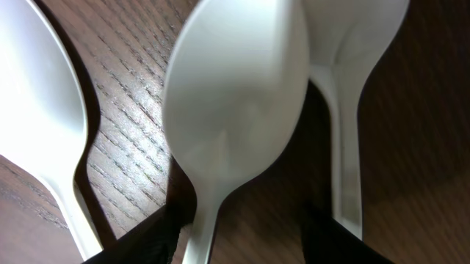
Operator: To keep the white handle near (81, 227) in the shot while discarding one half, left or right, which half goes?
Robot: Right
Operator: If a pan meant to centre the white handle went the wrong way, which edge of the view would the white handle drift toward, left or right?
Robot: Left
